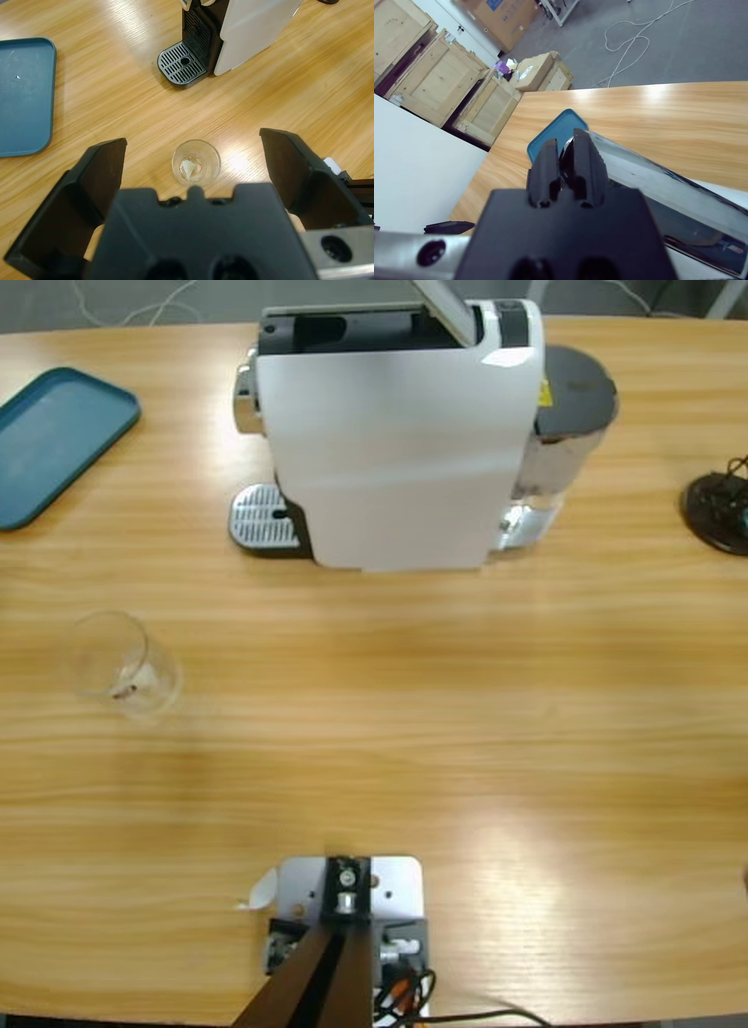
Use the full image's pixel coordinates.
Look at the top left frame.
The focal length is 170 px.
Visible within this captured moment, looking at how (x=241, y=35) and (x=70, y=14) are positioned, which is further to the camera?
(x=70, y=14)

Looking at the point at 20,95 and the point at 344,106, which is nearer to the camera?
the point at 20,95

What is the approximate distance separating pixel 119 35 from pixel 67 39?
0.348ft

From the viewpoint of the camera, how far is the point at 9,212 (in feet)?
0.93

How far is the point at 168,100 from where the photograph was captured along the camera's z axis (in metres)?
0.35

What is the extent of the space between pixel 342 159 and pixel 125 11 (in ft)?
1.89

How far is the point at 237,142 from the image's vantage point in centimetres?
35.2

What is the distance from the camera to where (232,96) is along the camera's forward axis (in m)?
0.37

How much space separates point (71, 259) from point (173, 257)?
0.04 m

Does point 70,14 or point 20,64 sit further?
point 70,14

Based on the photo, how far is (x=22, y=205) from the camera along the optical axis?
0.29 metres

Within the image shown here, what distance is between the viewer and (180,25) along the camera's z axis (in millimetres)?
390

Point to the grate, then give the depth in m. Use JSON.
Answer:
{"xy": [182, 63], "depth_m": 0.345}

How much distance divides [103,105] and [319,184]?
360 mm

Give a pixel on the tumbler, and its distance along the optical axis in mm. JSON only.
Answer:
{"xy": [196, 163], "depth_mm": 334}

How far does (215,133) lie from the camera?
1.151ft

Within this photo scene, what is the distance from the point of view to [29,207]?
0.948 ft

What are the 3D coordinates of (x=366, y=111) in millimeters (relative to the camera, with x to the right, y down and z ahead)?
(415, -94, 400)

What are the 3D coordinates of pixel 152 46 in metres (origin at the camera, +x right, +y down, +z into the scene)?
(-0.083, -0.226, 0.372)
